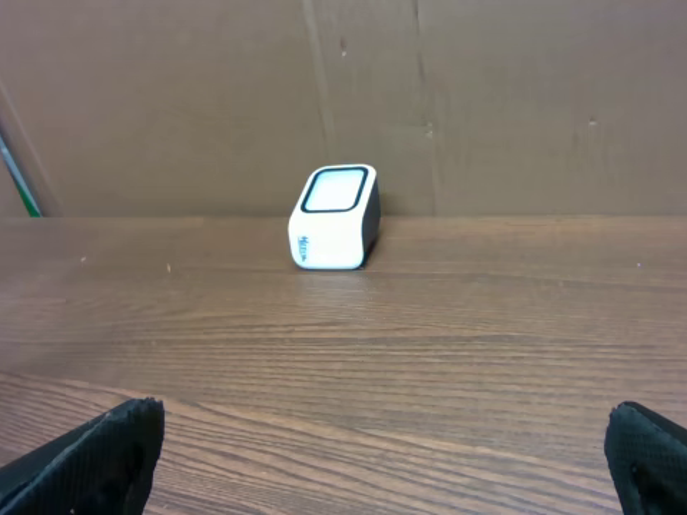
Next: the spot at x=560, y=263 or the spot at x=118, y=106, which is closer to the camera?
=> the spot at x=560, y=263
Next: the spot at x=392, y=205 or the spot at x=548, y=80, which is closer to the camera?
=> the spot at x=548, y=80
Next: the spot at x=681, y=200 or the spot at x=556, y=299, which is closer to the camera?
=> the spot at x=556, y=299
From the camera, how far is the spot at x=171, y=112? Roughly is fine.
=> roughly 748 millimetres
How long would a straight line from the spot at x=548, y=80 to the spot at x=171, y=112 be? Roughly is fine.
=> roughly 557 millimetres
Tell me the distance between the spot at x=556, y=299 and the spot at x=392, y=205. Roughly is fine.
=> roughly 302 millimetres
